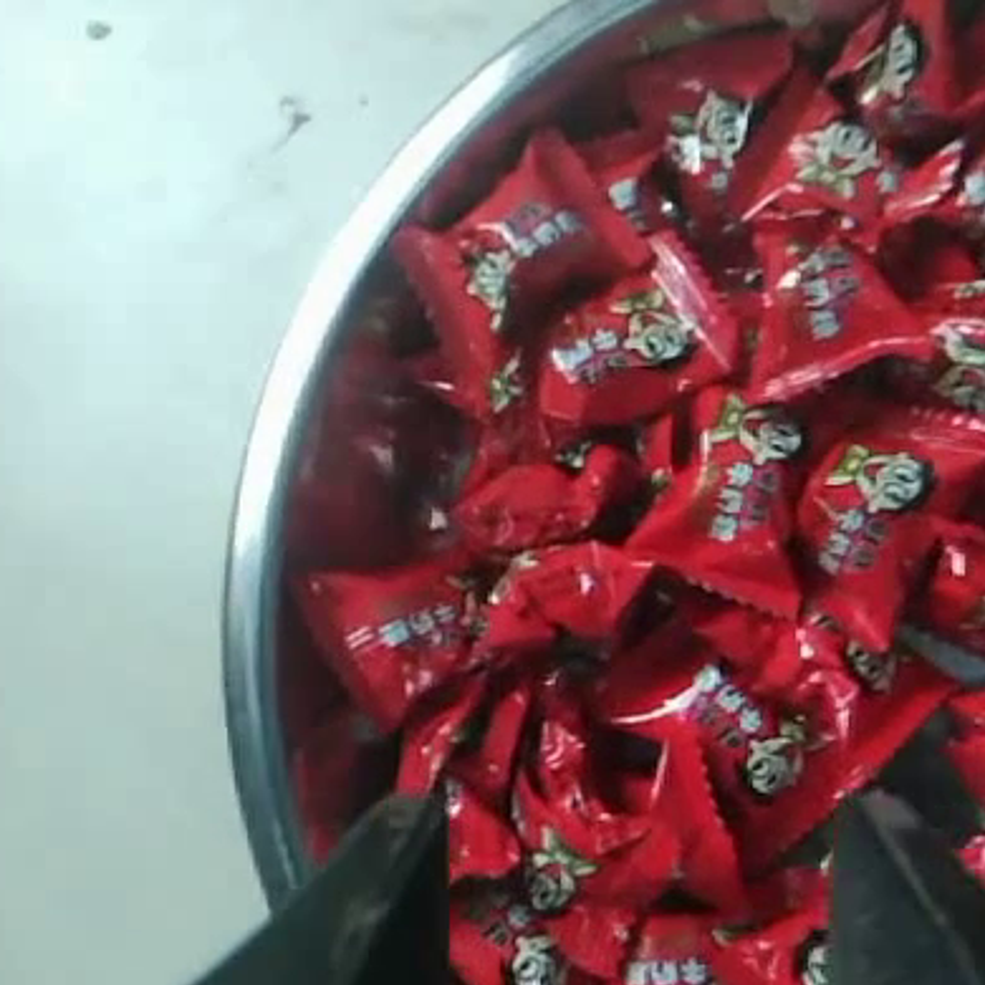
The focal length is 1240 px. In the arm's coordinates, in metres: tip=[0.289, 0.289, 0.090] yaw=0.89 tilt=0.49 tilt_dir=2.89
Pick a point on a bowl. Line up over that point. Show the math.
Bowl: pixel (248, 607)
Spot straight below the gripper: (751, 791)
Offset right in the image ≈ -0.079 m
Offset up in the image ≈ 0.029 m
Image right, in the arm's axes = (cos(yaw), sin(yaw)) = (cos(0.89), sin(0.89)) = (0.629, 0.777)
Image up, in the arm's axes = (-sin(yaw), cos(yaw)) = (-0.777, 0.629)
Move = offset right × image right + offset up × image up = -0.079 × (0.629, 0.777) + 0.029 × (-0.777, 0.629) = (-0.072, -0.043) m
Target = tip + move = (0.289, 0.289) + (-0.072, -0.043) = (0.217, 0.246) m
Distance to move = √((-0.072)² + (-0.043)²) = 0.084 m
Lined up before the move (within 0.02 m)? 0.084 ≥ 0.02, so no
